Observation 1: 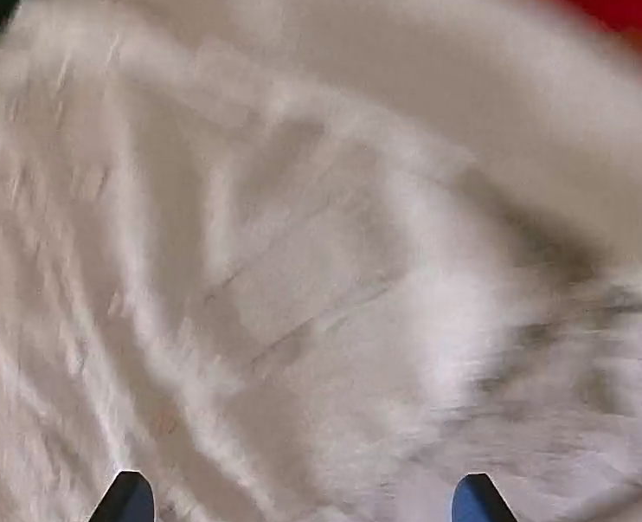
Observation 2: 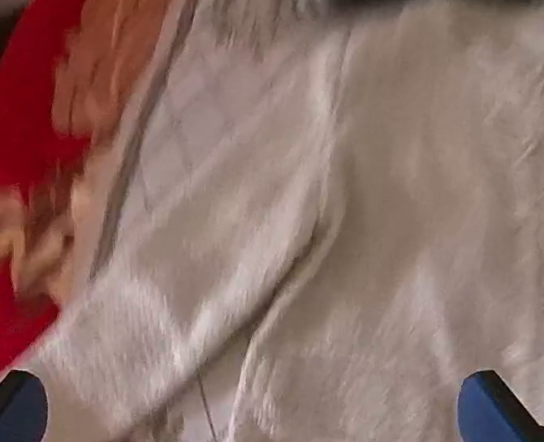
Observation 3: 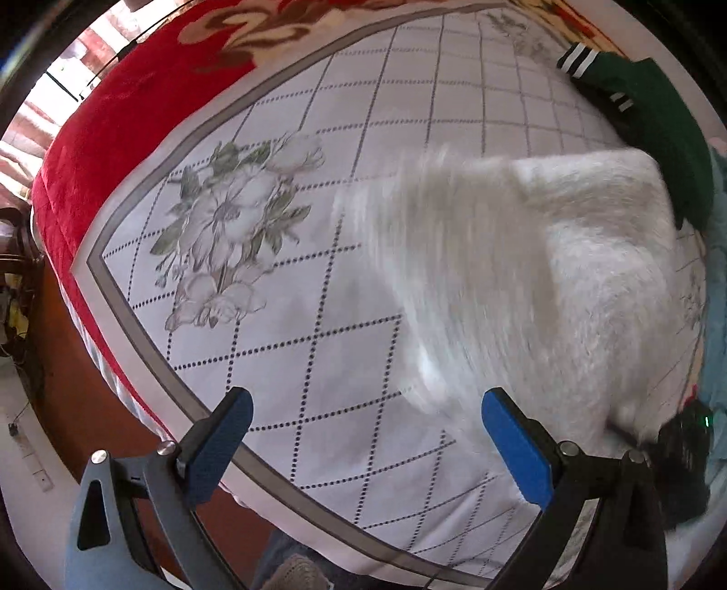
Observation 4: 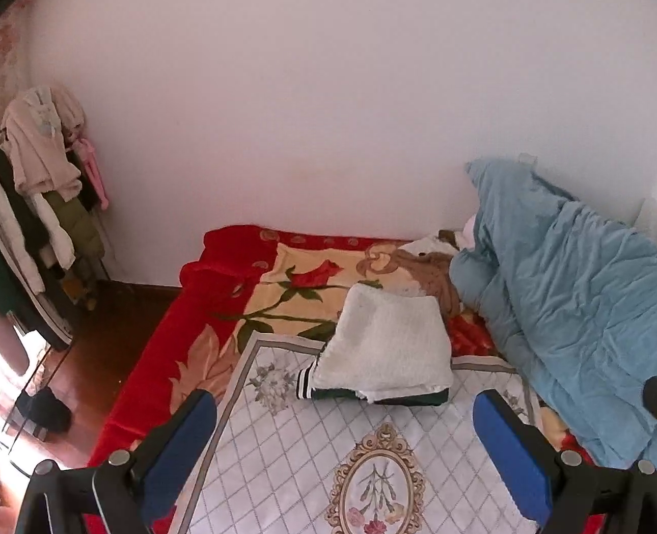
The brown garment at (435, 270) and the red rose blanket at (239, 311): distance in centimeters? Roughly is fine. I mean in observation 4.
68
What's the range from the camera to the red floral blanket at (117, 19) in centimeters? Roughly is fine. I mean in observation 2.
68
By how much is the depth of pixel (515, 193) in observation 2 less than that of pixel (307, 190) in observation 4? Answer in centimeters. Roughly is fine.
82
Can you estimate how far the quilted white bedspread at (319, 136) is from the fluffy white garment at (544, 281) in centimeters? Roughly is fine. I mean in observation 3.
21
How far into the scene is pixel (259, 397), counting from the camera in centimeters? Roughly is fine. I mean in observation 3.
18
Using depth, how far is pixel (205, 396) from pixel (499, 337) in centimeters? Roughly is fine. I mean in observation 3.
22
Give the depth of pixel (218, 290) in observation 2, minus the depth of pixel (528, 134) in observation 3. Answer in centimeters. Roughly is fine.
25
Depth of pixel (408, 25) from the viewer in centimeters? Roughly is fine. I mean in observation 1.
29
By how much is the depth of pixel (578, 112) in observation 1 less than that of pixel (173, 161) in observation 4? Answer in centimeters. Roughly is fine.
95
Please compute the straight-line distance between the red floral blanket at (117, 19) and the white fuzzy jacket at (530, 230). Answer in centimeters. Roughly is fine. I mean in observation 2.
63
